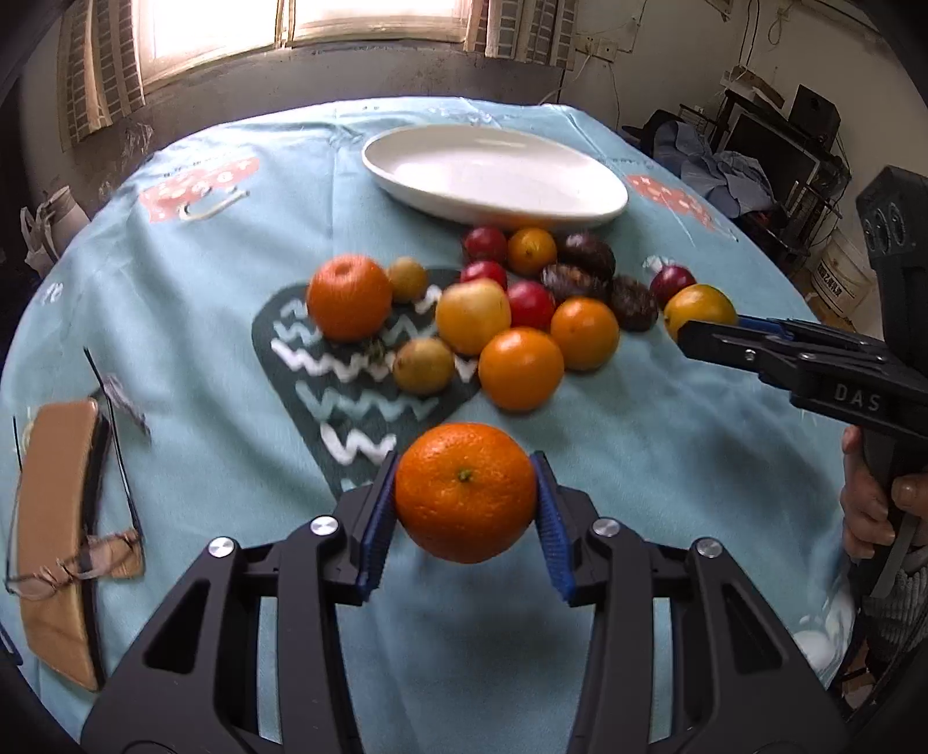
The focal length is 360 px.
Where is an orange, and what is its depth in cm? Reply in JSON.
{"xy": [465, 480], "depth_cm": 9.3}
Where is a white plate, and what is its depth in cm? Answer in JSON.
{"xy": [507, 179], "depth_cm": 32.4}
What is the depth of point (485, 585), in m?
0.12
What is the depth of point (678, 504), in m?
0.14
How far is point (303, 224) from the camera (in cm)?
24.2
